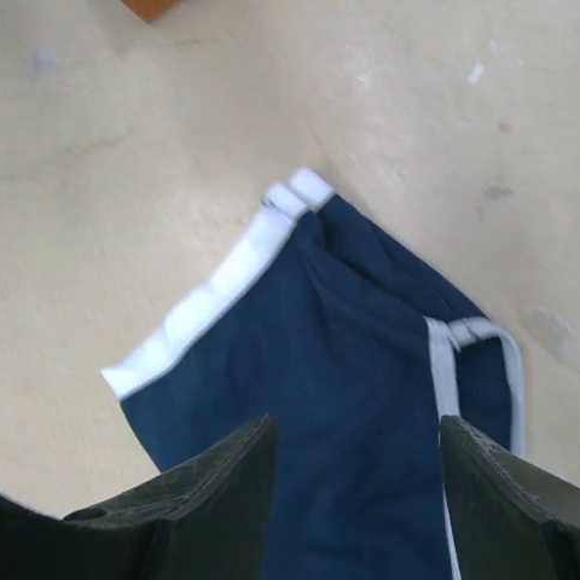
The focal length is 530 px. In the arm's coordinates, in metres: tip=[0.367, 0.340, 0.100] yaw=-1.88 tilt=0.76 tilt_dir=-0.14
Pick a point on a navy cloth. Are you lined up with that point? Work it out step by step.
Navy cloth: pixel (311, 357)
Where the gripper would land if lowered straight down: (387, 381)
Error right in the picture ~ -0.035 m
Error up in the picture ~ 0.010 m
Picture right, in the arm's axes = (cos(yaw), sin(yaw)) = (cos(-1.88), sin(-1.88)) = (-0.304, -0.953)
Picture up, in the arm's axes = (-sin(yaw), cos(yaw)) = (0.953, -0.304)
Move = error right * picture right + error up * picture up = -0.035 * (-0.304, -0.953) + 0.010 * (0.953, -0.304) = (0.020, 0.030) m
Target = tip + move = (0.367, 0.340) + (0.020, 0.030) = (0.387, 0.370) m
Distance to move = sqrt(0.020**2 + 0.030**2) = 0.036 m
Lined up (within 0.02 m)? 0.036 >= 0.02, so no
